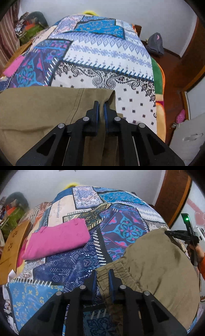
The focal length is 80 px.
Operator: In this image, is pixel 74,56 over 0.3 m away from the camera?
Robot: no
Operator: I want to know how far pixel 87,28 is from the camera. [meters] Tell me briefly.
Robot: About 0.247 m from the camera.
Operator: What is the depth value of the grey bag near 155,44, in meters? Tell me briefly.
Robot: That's 0.897 m.
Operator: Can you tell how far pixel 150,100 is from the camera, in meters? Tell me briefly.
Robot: Estimated at 0.136 m.
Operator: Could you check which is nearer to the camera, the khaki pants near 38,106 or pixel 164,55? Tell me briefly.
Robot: It looks like the khaki pants near 38,106 is nearer.
